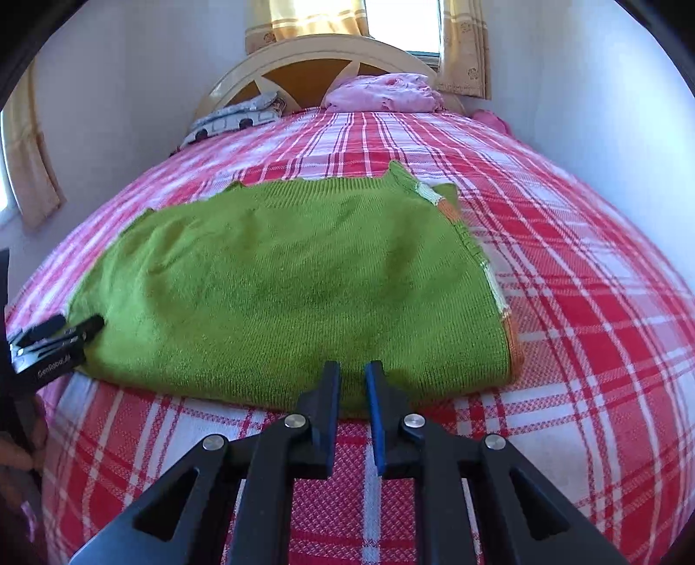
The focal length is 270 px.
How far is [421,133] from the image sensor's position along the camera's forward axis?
0.54 m

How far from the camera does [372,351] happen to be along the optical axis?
12.6cm

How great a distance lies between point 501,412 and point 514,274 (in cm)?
10.9

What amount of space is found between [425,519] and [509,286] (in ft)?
0.53

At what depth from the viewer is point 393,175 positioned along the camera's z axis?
0.27 meters

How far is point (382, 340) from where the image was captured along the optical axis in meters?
0.13

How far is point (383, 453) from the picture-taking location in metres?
0.07

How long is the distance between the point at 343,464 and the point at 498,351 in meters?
0.08

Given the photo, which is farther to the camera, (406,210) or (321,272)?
(406,210)

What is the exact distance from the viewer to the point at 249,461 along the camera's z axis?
0.06 metres

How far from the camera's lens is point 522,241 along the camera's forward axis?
7.92 inches

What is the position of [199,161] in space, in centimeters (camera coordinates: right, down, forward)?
(-43.6, -40.9, 61.8)

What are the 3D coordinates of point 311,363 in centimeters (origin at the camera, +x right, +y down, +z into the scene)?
(-1.8, 2.9, 12.3)

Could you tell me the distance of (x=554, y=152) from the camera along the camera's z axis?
45.46 inches

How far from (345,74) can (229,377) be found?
1.66m

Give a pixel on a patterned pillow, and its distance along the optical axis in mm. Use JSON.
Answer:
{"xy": [234, 119], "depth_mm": 1071}

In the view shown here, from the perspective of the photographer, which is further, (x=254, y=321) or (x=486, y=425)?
(x=254, y=321)

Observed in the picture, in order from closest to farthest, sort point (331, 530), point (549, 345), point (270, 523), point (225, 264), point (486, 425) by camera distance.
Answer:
1. point (270, 523)
2. point (331, 530)
3. point (486, 425)
4. point (549, 345)
5. point (225, 264)

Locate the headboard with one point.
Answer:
(321,57)
